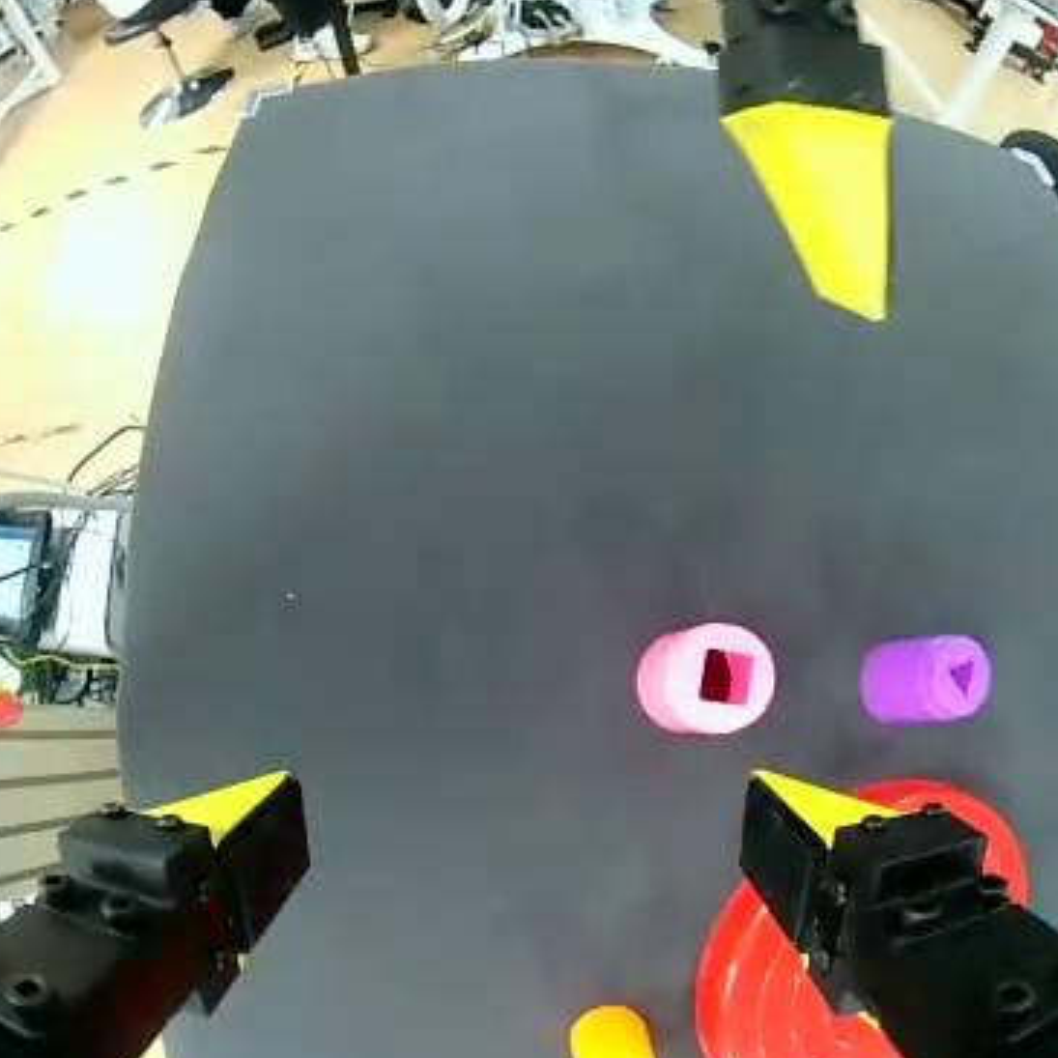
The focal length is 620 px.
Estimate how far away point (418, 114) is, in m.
0.307
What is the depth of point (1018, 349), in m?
0.278
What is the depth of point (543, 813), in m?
0.225
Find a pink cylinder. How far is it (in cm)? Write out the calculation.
Location: (705, 676)
Edge pixels: (705, 624), (705, 734)
Apparent size = 734 − 624 = 110 px
Real size ≈ 3.5 cm
Depth = focal length × real size ÷ apparent size = 620 × 3.5 ÷ 110 = 19.7 cm
